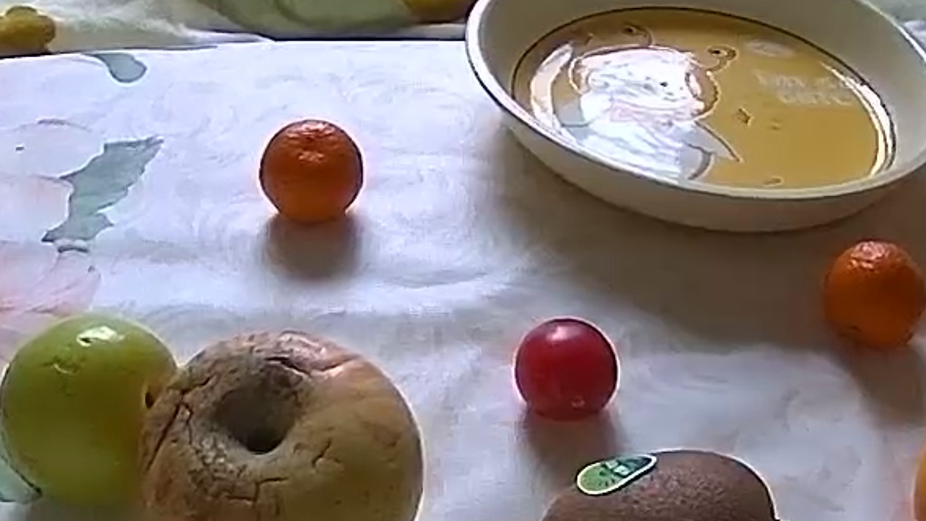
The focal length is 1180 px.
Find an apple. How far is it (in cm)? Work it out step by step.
Position in the image: (283, 464)
Opposite edges: (144, 471), (421, 471)
Size in pixels = 421 − 144 = 277 px
True size ≈ 6.9 cm
Depth = focal length × true size / size in pixels = 1180 × 6.9 / 277 = 29.4 cm
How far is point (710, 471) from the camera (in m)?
0.29
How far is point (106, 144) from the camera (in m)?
0.47
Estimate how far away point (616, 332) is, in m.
0.39
